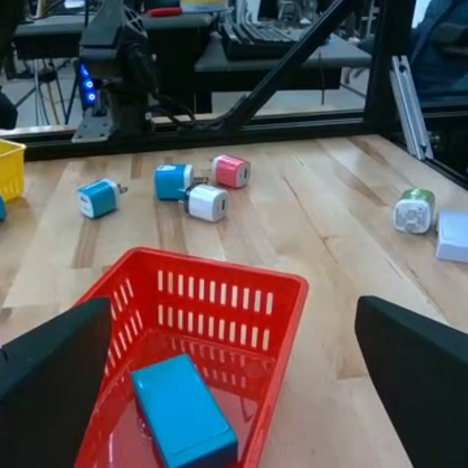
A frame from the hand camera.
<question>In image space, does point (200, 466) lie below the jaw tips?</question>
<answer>Yes.</answer>
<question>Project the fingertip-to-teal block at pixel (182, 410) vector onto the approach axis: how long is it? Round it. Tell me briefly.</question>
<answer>About 7 cm, forward only.</answer>
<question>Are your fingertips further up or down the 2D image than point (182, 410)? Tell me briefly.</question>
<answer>The fingertips are further up in the 2D image.</answer>
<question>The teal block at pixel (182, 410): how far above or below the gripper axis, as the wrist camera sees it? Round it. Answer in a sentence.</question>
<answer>Move 10 cm down.</answer>
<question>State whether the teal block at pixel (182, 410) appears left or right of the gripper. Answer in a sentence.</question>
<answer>Pretty sure it's left.</answer>
